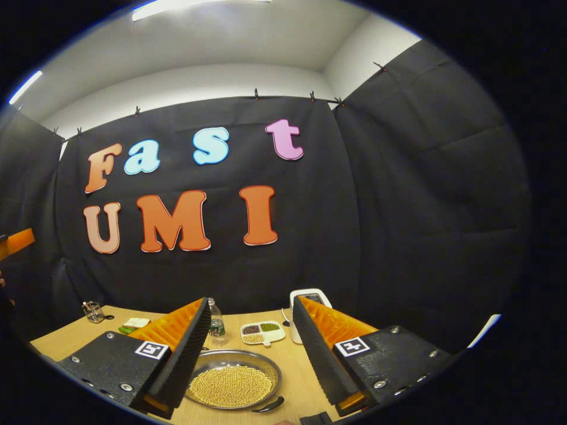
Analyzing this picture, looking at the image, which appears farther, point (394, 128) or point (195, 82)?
point (195, 82)

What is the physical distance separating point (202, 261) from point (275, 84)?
1651mm

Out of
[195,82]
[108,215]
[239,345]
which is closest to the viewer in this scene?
[239,345]

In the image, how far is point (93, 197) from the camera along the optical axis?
0.603 m

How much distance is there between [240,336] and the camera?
0.521 m

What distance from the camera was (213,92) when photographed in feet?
3.776

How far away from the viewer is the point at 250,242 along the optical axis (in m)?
0.844

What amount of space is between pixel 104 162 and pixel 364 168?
4.616ft

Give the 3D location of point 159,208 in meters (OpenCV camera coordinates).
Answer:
(-0.564, -0.026, 0.734)

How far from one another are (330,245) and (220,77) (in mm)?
1724

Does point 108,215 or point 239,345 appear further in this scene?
point 108,215

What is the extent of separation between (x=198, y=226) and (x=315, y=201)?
575 mm

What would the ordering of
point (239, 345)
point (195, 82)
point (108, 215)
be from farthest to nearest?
1. point (195, 82)
2. point (108, 215)
3. point (239, 345)

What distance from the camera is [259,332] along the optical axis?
53.2cm

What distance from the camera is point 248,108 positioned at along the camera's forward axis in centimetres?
92.0

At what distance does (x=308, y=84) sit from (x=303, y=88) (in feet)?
0.464

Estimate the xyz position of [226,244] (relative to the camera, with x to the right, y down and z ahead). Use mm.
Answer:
(-256, 164, 821)

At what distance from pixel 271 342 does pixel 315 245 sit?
0.548 meters

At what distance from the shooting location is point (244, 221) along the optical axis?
851 millimetres

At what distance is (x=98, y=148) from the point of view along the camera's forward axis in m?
0.635

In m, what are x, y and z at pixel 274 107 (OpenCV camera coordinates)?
(-0.020, -0.695, 0.959)

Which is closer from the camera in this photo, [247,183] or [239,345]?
[239,345]

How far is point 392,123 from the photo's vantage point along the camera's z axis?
2.385 ft
